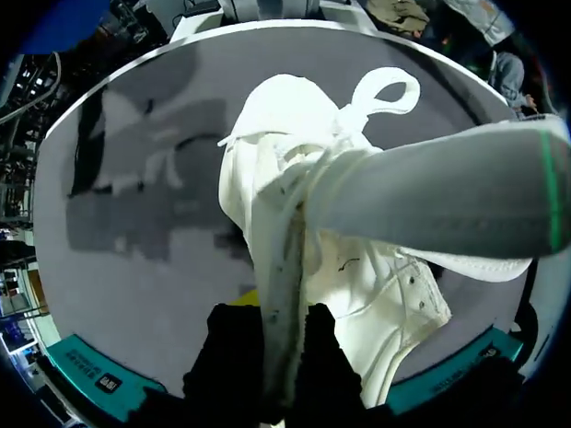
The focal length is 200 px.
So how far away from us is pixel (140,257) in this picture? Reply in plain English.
About 202 millimetres from the camera.

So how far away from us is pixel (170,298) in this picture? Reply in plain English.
About 202 millimetres from the camera.

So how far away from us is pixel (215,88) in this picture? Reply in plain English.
About 206 millimetres from the camera.

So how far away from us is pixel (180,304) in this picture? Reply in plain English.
About 201 millimetres from the camera.

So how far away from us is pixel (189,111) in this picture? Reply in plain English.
About 205 millimetres from the camera.

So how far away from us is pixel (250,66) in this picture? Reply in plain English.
About 206 millimetres from the camera.

